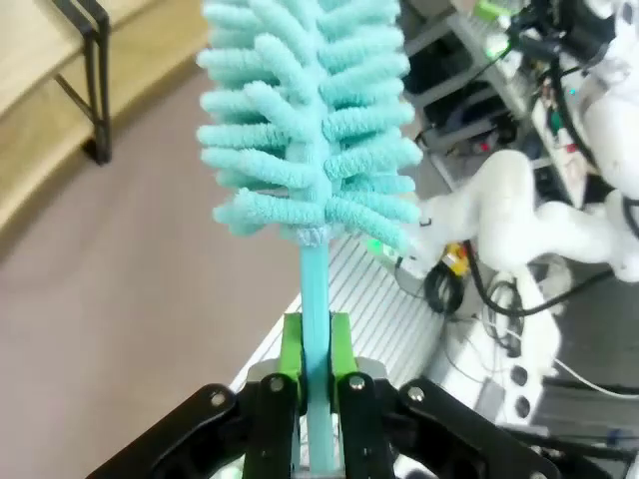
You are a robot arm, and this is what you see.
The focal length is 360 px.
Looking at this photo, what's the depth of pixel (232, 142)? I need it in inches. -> Estimated at 4.0in.
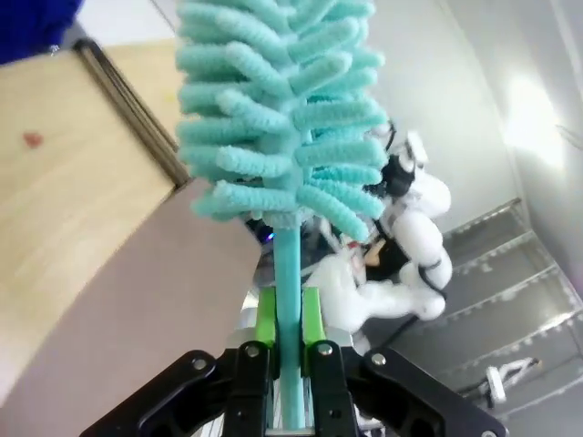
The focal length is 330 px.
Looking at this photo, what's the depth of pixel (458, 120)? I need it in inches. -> Estimated at 123.7in.
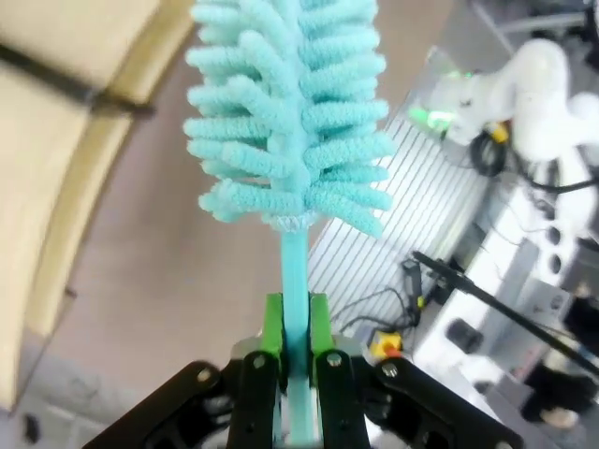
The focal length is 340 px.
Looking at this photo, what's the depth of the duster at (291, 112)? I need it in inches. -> Estimated at 3.8in.
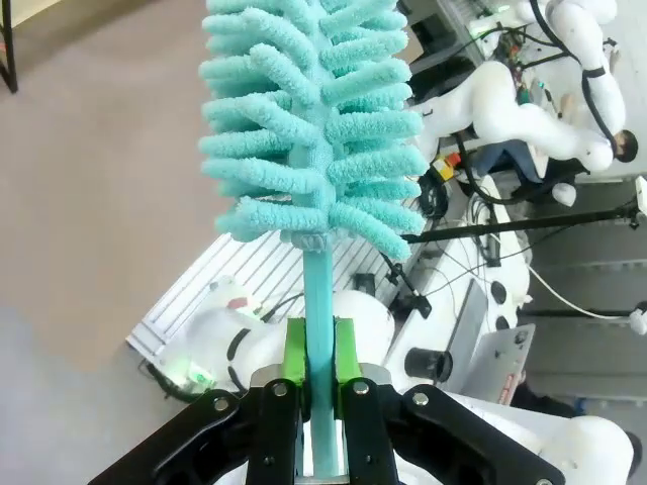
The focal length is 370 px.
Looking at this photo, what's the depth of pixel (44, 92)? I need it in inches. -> Estimated at 15.6in.
